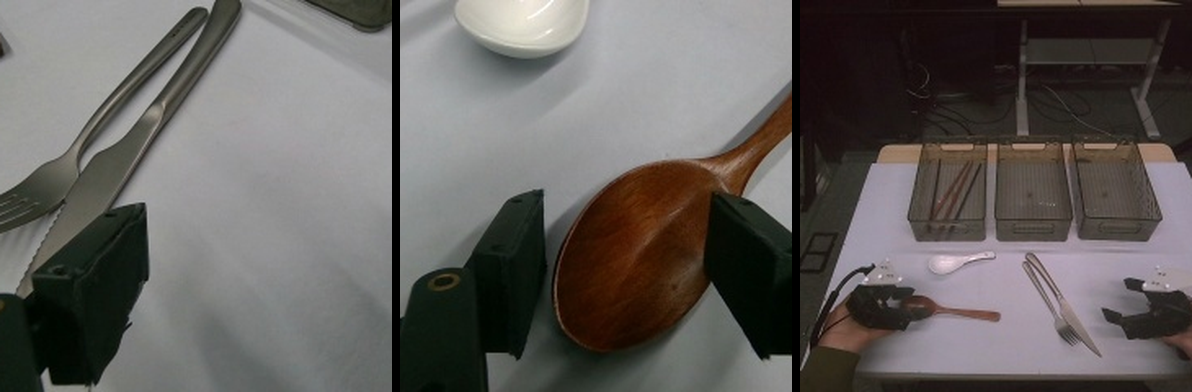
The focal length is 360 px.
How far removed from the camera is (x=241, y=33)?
0.206 m

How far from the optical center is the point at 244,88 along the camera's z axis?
177 millimetres

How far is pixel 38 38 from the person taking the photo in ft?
0.767

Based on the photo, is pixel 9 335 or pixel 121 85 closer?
pixel 9 335

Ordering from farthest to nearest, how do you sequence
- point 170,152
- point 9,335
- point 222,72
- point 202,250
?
point 222,72 > point 170,152 > point 202,250 > point 9,335

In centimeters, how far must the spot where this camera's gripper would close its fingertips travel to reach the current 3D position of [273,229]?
2.1

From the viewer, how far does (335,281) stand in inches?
4.49

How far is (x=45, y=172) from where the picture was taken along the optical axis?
16.3cm

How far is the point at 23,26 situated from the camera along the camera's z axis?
0.245 meters

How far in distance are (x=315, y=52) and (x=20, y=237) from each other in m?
0.166

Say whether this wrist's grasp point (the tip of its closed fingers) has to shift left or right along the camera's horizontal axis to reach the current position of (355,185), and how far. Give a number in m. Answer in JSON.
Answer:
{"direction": "right", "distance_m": 0.038}

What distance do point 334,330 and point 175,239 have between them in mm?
63

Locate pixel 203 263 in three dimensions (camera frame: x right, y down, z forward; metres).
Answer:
(0.003, 0.024, 0.127)

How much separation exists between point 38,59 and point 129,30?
0.055 meters

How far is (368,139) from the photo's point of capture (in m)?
0.146

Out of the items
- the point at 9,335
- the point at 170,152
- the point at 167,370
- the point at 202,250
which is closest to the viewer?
the point at 9,335

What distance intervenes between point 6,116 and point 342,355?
0.188m

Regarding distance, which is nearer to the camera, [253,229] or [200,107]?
[253,229]

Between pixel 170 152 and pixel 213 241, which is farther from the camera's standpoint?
pixel 170 152

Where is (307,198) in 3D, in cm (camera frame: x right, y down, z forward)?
(4.4, 0.1, 13.4)

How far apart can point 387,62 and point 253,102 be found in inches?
2.95

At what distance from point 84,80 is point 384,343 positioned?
0.187 meters

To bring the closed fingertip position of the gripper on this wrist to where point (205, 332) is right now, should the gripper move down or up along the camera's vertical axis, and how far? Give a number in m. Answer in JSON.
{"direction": "down", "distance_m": 0.037}

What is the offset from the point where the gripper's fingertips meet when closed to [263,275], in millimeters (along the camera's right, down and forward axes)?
(-1, 21, 11)

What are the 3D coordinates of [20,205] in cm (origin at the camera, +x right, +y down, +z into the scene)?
(-6.9, 0.4, 15.2)

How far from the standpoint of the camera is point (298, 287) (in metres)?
0.115

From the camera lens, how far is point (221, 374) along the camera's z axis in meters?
0.105
